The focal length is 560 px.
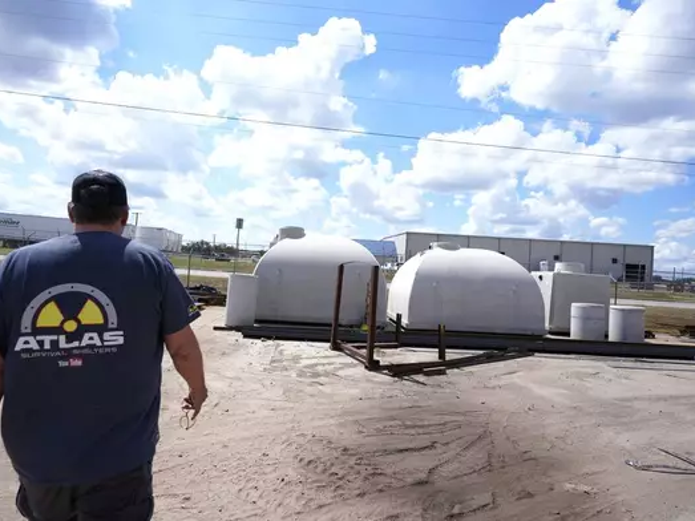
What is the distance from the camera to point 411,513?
4459 millimetres

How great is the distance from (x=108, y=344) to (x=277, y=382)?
7.13 metres

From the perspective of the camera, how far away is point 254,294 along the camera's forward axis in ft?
48.6

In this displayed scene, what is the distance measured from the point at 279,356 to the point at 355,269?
5407 millimetres

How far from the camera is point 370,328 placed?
10658mm

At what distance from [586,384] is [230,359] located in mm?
6556

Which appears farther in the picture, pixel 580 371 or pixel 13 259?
pixel 580 371

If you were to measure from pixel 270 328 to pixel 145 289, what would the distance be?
12072mm

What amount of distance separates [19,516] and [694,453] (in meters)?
6.95

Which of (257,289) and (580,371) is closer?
(580,371)

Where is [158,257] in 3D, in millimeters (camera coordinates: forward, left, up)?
(2237, 761, 13)

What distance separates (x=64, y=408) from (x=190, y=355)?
1.71 ft

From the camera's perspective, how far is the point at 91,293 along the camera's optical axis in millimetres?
1989

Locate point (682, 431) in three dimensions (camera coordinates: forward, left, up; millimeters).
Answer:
(7657, -4409, -2254)

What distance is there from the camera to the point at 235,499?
14.6ft

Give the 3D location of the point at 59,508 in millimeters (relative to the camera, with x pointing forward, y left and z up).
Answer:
(1994, 1045, -899)

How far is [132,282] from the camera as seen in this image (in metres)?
2.06

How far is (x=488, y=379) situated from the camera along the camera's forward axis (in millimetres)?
10331

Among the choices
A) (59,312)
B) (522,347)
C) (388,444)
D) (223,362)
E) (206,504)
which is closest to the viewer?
(59,312)

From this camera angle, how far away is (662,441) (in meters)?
7.07

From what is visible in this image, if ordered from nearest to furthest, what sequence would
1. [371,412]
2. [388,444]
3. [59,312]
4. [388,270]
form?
[59,312]
[388,444]
[371,412]
[388,270]

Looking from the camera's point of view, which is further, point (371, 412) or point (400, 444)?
point (371, 412)

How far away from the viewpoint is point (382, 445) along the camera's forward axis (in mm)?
6056
